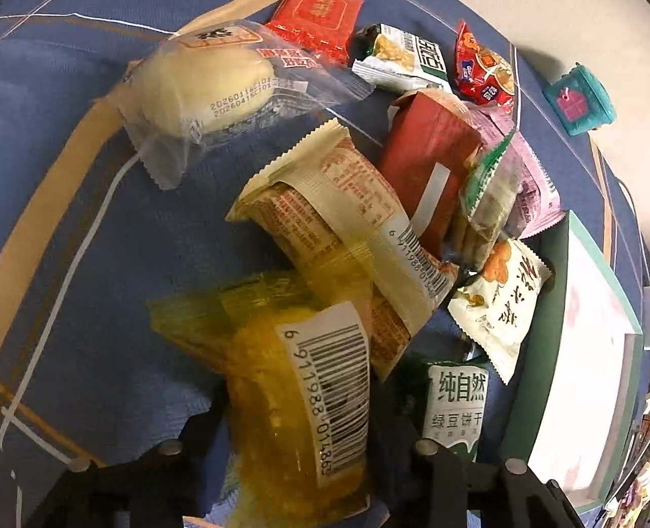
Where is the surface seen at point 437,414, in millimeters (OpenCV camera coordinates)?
(50, 62, 116)

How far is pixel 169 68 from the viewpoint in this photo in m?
0.089

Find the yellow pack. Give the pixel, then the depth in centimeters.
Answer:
(297, 417), 7.5 centimeters

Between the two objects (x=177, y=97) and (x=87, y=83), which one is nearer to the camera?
(x=177, y=97)

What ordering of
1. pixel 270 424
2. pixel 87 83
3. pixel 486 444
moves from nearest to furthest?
pixel 270 424, pixel 87 83, pixel 486 444

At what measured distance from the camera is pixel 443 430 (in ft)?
0.378

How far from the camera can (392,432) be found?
8.1 centimetres

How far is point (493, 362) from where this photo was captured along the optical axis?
147 mm

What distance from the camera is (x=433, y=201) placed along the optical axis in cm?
13.4

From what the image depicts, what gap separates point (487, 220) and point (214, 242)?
0.115m

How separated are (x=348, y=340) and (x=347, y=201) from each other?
48mm

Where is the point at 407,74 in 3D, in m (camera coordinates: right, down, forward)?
(0.051, -0.115, 0.158)

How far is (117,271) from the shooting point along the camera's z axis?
108 mm

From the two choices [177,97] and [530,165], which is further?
[530,165]

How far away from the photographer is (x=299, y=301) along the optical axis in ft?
0.302

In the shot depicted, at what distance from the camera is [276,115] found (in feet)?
0.425

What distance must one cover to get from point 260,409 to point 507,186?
13.4cm

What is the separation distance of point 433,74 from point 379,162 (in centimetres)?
9.0

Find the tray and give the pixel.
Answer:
(587, 367)
